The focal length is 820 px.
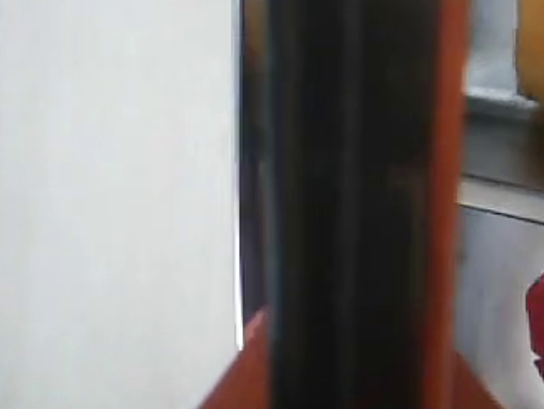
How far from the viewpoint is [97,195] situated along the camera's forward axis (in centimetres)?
41.1

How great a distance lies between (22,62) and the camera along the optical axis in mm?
445

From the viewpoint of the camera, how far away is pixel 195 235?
1.161 ft

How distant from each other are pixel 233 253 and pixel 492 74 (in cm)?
14.9

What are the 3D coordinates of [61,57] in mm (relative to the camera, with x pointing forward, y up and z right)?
(412, 72, -103)

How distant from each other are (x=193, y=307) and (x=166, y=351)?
0.119ft

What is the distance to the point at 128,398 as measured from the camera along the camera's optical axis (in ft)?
1.403

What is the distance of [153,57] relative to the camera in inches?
13.83

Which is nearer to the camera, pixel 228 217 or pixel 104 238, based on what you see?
pixel 228 217

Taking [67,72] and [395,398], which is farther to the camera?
[67,72]

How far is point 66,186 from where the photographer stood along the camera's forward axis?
0.436 metres

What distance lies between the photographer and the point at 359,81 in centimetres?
5.4

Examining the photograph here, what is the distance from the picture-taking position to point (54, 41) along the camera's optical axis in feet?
1.360

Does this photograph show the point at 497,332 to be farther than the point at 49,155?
No

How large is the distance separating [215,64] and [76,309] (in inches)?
7.46

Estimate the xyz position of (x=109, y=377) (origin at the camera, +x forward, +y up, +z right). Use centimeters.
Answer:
(43.9, -8.8, -8.3)

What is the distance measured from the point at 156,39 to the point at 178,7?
0.021m

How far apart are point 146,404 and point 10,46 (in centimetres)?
20.1

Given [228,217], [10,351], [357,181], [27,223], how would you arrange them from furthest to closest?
[10,351], [27,223], [228,217], [357,181]

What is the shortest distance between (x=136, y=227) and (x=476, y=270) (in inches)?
7.61

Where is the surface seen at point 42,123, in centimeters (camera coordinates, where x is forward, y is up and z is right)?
(44.1, 4.3, -11.9)

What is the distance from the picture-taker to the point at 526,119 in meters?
0.211

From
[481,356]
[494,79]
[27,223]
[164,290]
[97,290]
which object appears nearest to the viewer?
[494,79]
